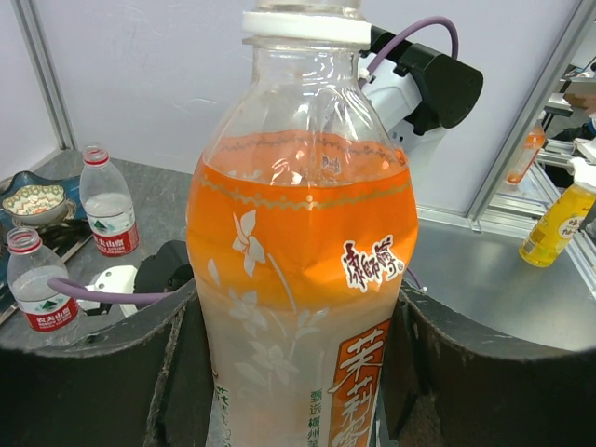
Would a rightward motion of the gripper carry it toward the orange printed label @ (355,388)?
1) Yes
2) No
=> 1) Yes
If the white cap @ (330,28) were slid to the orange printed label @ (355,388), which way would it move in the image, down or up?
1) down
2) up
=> 1) down
